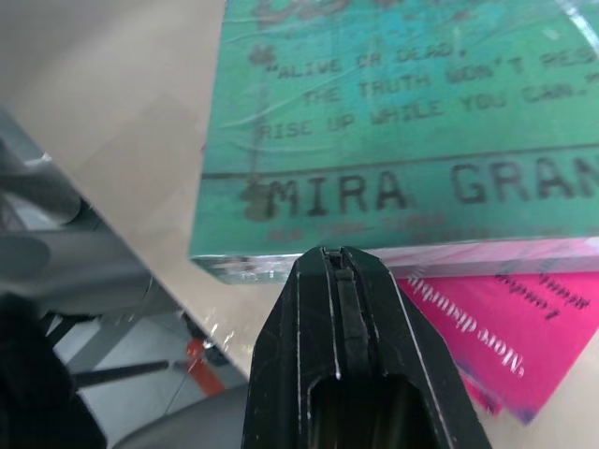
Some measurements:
From the lens, the surface at (x=360, y=210) is about 10.0 centimetres away.
The estimated depth of the surface at (x=410, y=283) from the camera is 11.0 centimetres.
The distance from the camera to the surface at (x=524, y=144) is 9.8 centimetres.
The distance from the camera to the surface at (x=505, y=208) is 9.1 centimetres.
